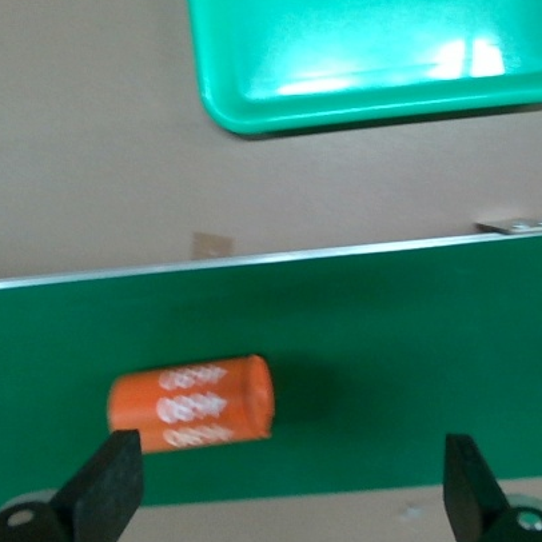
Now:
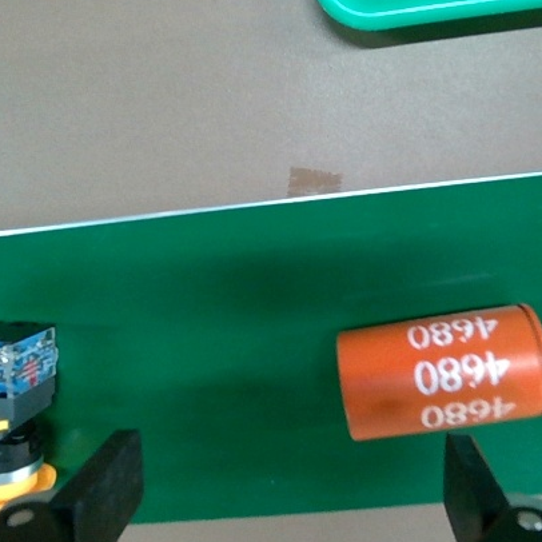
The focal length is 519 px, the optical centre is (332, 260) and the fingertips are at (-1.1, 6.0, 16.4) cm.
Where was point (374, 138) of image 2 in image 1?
[258, 210]
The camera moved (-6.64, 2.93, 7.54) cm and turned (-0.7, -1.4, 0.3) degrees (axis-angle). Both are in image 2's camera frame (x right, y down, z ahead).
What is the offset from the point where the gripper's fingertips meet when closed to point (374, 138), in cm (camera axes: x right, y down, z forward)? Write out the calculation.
In image 1: (258, 210)
Lens distortion: small
Corrected for the turn = (258, 210) rotated by (0.7, 1.4, -0.3) degrees = (271, 204)
Shift in x = 271 - 374 = -103 px
Pixels from centre = 271 - 332 = -61 px
Depth = (focal length * move right - pixels from centre * move ahead) / shift = (519 * (-6.64) - (-61) * 7.54) / (-103) = (-3446.16 - (-459.94)) / (-103) = -2986.22 / (-103) = 29.0 cm
Right of the camera = (x - centre x) * depth / focal length = (374 - 332) * 29.0 / 519 = 2.3 cm
Down from the camera = (y - centre y) * depth / focal length = (138 - 260) * 29.0 / 519 = -6.8 cm
From the fingertips = (right, down, depth) - fingertips = (2.3, -6.8, 29.0) - (-1.1, 6.0, 16.4) = (3.4, -12.8, 12.6) cm
Is that point where the fingertips would close? no
